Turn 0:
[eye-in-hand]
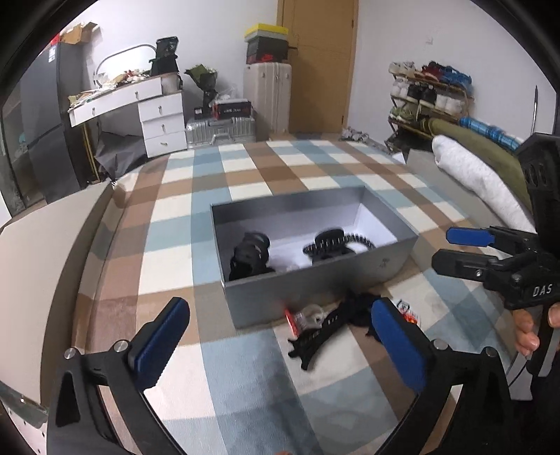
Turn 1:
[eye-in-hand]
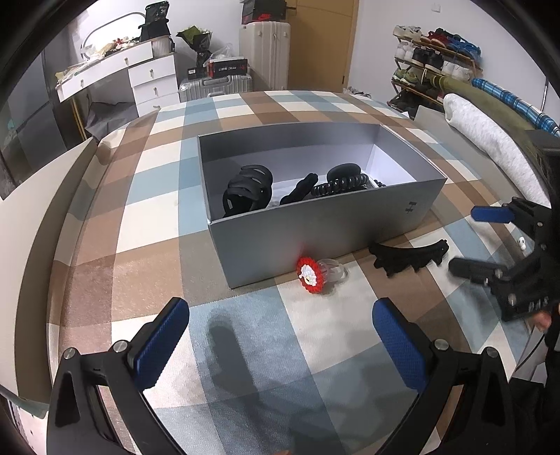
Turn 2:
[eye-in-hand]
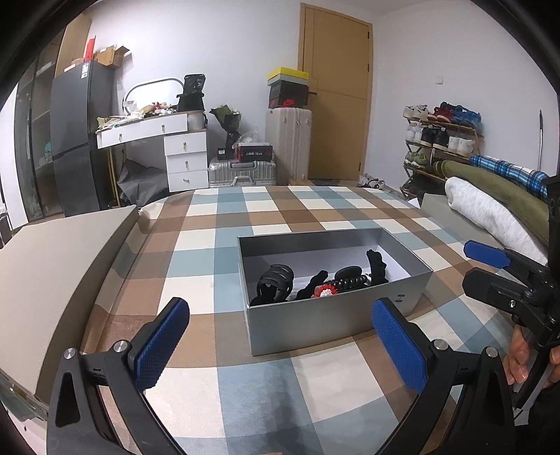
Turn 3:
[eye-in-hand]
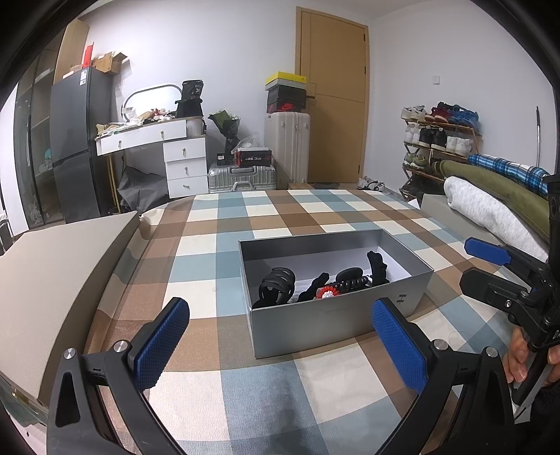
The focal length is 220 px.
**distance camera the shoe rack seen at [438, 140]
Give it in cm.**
110.1 centimetres

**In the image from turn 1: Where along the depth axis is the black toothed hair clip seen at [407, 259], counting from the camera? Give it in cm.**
15.6 centimetres

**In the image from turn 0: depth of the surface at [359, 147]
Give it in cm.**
57.9 centimetres

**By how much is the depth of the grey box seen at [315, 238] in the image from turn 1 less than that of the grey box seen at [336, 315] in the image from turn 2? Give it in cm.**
3.4 centimetres

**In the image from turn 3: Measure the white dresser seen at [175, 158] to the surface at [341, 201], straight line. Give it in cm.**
141.2 centimetres

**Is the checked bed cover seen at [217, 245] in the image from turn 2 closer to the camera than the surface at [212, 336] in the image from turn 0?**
nope

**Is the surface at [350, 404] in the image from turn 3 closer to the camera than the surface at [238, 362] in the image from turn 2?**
yep

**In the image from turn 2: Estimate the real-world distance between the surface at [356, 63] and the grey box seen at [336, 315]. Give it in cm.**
266.4 centimetres

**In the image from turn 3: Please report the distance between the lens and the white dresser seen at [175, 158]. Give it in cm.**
143.8 centimetres

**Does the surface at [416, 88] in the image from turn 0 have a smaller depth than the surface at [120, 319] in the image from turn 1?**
nope

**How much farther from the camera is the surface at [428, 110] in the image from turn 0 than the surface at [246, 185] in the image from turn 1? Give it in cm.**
90.6 centimetres

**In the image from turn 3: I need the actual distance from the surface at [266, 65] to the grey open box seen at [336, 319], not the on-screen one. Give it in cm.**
224.1 centimetres

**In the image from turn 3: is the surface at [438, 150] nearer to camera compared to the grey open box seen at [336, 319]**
nope

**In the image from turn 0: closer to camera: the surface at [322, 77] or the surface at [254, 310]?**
the surface at [254, 310]

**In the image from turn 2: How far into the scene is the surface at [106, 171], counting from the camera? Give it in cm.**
140.1 centimetres

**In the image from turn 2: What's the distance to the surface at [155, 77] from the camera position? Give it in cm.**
133.3 centimetres

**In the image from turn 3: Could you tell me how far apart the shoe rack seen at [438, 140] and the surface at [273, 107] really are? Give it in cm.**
133.6 centimetres

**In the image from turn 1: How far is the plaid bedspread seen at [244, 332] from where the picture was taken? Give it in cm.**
12.2 centimetres

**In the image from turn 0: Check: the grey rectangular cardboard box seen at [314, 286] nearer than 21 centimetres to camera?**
yep

